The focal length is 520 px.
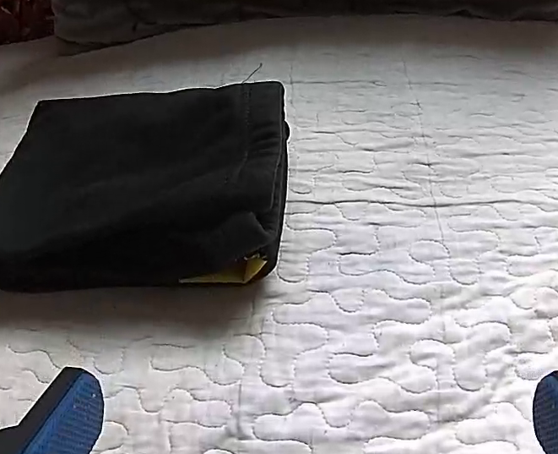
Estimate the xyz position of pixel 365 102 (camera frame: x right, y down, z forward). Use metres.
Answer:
(0.065, -0.094, 0.382)

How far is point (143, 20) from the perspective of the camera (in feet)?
1.709

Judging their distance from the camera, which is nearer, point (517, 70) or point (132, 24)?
point (517, 70)

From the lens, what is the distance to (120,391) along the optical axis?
0.257 meters

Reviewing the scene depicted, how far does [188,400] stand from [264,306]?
0.066 meters

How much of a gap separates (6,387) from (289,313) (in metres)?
0.173

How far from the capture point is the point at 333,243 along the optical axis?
0.302 m

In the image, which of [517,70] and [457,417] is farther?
[517,70]

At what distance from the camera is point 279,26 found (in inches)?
18.95

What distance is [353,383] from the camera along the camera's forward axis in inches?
9.69

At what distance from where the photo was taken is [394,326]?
0.861 feet

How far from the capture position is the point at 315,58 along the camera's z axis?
1.415 ft

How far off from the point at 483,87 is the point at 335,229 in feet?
0.613

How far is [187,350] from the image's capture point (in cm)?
27.1

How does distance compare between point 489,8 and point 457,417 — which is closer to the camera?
point 457,417

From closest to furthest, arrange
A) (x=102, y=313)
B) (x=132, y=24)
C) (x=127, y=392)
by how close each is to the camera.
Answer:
(x=127, y=392) → (x=102, y=313) → (x=132, y=24)

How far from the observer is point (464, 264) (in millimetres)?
280

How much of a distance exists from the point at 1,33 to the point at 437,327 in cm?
71.2

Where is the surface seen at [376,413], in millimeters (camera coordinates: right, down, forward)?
(45, 89, 235)

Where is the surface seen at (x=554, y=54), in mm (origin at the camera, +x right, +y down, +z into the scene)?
(248, -157, 406)

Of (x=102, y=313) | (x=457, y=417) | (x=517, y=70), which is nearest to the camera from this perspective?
(x=457, y=417)

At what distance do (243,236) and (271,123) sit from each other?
6.9 cm

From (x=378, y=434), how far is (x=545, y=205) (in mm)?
178
